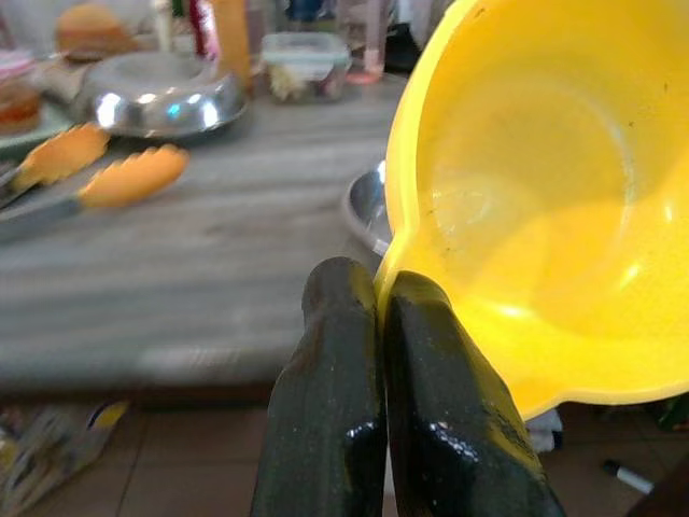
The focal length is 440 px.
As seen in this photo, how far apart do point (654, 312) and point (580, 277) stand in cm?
2.3

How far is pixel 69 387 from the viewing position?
226 mm

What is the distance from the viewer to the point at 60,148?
37.8 centimetres

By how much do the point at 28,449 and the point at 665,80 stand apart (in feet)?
3.436

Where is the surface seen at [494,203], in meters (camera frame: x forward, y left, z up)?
(0.146, -0.050, 0.018)

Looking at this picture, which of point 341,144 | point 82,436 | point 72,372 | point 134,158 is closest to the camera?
point 72,372

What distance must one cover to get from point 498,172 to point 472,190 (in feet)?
0.037

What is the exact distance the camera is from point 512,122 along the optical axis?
0.142 metres

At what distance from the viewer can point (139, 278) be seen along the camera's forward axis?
0.914 ft

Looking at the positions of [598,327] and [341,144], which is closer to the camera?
[598,327]

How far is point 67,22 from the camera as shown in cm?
51.9

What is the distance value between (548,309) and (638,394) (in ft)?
0.128

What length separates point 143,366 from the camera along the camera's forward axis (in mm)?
227

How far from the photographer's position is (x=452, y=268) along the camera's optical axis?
14.4 centimetres

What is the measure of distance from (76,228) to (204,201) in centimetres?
9.3

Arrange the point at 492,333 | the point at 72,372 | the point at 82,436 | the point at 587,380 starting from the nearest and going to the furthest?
the point at 587,380 < the point at 492,333 < the point at 72,372 < the point at 82,436

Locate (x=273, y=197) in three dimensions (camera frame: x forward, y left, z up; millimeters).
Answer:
(363, 60, 49)

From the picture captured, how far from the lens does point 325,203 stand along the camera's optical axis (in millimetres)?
358

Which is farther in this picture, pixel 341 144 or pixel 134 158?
pixel 341 144

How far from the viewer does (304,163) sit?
41.8 cm

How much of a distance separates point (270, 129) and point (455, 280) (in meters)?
0.394

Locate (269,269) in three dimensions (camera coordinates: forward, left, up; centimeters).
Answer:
(28.8, 5.0, -0.9)

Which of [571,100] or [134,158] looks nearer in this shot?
[571,100]
